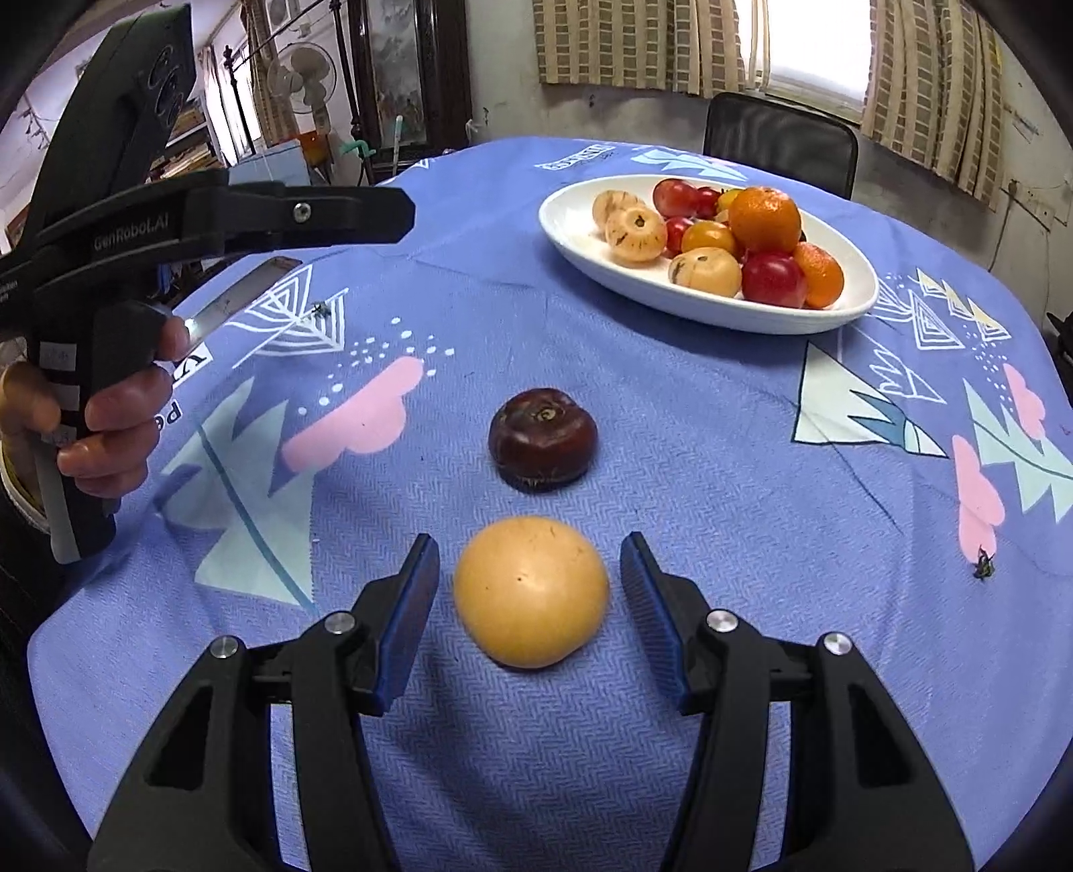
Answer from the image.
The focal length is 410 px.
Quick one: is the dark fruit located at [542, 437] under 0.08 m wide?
Yes
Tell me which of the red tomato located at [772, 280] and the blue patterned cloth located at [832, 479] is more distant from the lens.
The red tomato
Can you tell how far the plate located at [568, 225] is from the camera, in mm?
282 mm
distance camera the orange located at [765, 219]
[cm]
18.5 cm
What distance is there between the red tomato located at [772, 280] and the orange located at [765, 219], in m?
0.039 m
